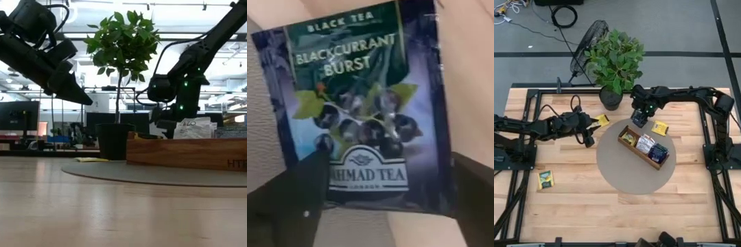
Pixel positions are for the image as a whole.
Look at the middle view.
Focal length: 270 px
Hey, how wide's the dark blue tea packet located at (x=363, y=107)?
A: 3.9 in
B: 2.2 in
B: 2.2 in
